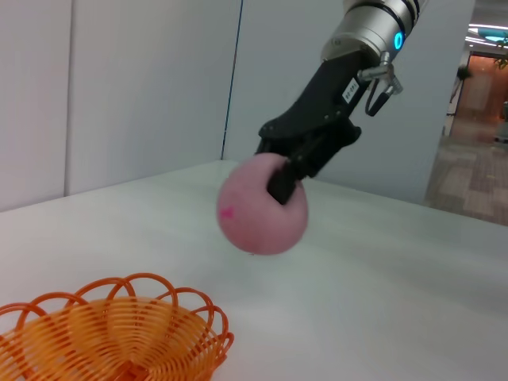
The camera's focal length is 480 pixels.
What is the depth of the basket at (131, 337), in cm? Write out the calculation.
Actual size ≈ 12.7 cm
Edges: (15, 327), (228, 327)
Apparent size = 228 − 15 = 213 px
Distance from the camera = focal length × actual size / apparent size = 480 × 12.7 / 213 = 28.6 cm
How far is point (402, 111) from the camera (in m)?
0.770
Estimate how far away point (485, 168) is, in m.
2.418
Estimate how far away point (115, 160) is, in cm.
64.4
